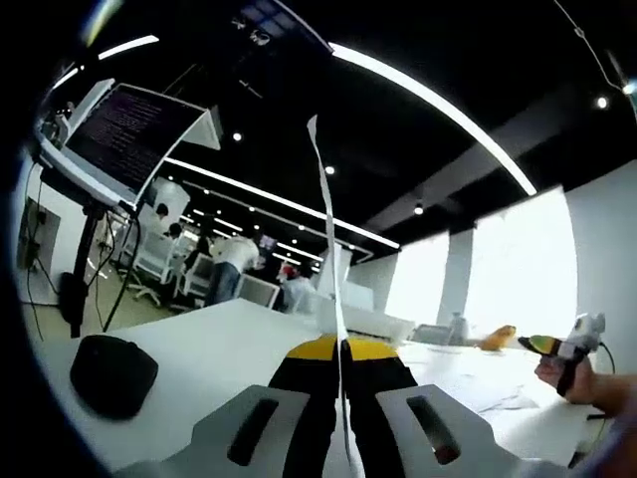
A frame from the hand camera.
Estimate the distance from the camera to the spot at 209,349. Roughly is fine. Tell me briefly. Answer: About 0.2 metres from the camera.
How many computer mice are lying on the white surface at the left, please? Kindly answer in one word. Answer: One
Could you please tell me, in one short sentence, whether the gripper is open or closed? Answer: The gripper looks closed, or very nearly so.
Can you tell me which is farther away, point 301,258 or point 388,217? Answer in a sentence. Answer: The farther one is point 301,258.
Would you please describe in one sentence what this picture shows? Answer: A wide-angle view from a gripper shows a white tabletop in a bright office with a black ceiling, strip lights, people and chairs in the background, and a hand holding a device on the right.
